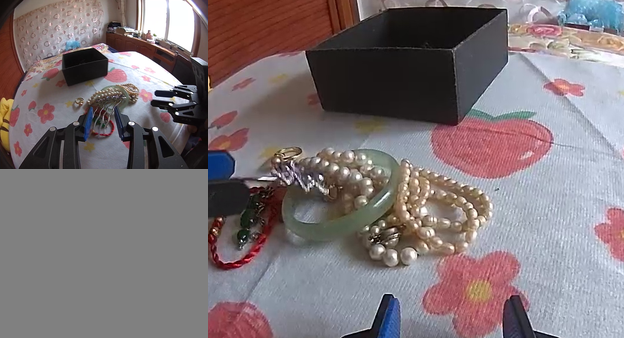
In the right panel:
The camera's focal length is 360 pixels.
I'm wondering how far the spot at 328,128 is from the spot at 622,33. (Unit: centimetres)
approximately 196.6 cm
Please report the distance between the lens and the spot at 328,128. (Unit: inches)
approximately 10.9 in
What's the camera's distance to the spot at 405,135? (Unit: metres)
approximately 0.249 m
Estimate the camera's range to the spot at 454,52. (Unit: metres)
approximately 0.215 m
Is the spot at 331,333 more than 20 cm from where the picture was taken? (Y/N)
N
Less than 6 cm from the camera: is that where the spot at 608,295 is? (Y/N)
N
